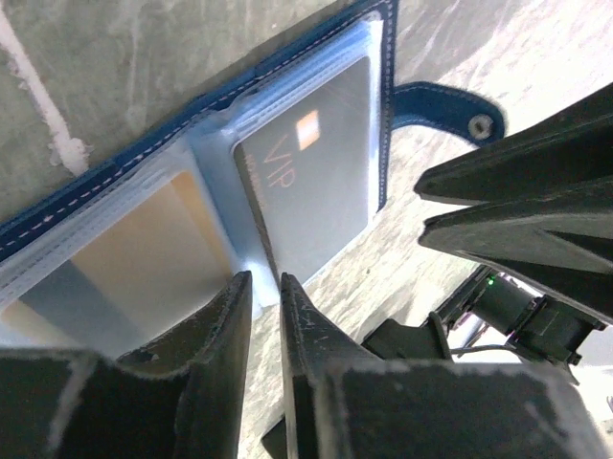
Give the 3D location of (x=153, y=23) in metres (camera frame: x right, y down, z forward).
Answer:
(-0.033, -0.044, 0.087)

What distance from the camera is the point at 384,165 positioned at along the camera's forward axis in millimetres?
185

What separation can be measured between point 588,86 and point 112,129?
18.06 inches

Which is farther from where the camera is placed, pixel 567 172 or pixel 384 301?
pixel 384 301

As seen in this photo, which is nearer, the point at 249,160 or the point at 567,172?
the point at 249,160

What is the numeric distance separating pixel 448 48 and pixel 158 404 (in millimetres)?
186

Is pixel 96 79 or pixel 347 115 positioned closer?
pixel 96 79

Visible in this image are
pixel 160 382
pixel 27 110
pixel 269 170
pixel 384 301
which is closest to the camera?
pixel 160 382

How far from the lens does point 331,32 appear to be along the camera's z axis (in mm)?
122

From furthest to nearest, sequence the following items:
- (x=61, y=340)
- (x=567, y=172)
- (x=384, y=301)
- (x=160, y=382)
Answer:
(x=384, y=301), (x=567, y=172), (x=61, y=340), (x=160, y=382)

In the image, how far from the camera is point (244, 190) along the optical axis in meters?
0.118

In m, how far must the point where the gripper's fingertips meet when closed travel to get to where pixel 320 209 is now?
0.032

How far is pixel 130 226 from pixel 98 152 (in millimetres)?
19

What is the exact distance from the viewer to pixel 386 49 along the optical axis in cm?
14.2

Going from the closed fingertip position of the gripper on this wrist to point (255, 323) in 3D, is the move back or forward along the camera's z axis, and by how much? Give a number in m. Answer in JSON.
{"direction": "forward", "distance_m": 0.047}

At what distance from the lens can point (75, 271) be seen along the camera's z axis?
94mm

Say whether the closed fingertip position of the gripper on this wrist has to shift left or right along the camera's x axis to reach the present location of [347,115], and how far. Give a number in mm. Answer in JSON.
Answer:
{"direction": "right", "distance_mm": 28}

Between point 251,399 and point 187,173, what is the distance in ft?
0.591

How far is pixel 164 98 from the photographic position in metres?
0.098

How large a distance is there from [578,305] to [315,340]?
0.116m

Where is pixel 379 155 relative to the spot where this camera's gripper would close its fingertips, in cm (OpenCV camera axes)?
(4.5, -4.9, 2.5)

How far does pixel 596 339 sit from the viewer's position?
45.8 centimetres

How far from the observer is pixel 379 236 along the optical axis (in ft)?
0.806

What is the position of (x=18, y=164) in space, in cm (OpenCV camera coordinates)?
(-6.0, -1.4, 8.2)

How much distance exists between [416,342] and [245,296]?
24.7cm

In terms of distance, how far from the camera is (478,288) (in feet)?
1.783

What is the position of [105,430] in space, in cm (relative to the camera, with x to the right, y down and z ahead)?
(-1.8, 1.8, 3.5)
